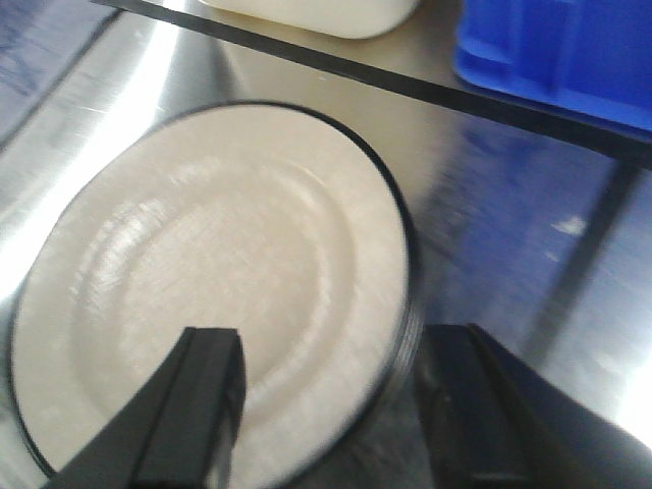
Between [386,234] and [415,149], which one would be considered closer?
[386,234]

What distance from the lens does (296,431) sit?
0.227m

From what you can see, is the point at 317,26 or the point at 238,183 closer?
the point at 238,183

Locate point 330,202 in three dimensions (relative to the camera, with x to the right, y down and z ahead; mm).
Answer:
(2, -15, 274)

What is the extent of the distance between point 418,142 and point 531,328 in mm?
133

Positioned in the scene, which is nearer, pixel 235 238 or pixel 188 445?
pixel 188 445

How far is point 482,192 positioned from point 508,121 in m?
0.052

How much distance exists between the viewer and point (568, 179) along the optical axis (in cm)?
28.8

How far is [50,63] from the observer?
47.0 cm

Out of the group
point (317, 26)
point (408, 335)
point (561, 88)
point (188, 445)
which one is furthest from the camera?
point (317, 26)

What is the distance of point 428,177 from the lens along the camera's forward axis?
0.311 metres

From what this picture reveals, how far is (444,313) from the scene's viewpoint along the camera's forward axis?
27.5cm

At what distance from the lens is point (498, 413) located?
89 mm

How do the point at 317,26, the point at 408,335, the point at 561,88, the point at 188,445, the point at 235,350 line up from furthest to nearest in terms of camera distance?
1. the point at 317,26
2. the point at 561,88
3. the point at 408,335
4. the point at 235,350
5. the point at 188,445

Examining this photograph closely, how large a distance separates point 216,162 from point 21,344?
14.6 cm

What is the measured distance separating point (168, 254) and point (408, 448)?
0.173 m

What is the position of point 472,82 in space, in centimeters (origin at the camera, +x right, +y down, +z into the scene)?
(9.3, -9.4, 32.2)

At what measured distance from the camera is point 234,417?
4.05 inches

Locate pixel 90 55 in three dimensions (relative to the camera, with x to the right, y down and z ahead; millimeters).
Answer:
(-215, -159, 462)

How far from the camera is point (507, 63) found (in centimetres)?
29.8

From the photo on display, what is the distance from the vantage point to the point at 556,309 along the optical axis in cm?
26.1

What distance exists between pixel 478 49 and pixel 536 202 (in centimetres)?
9.8

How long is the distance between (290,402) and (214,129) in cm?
16.7
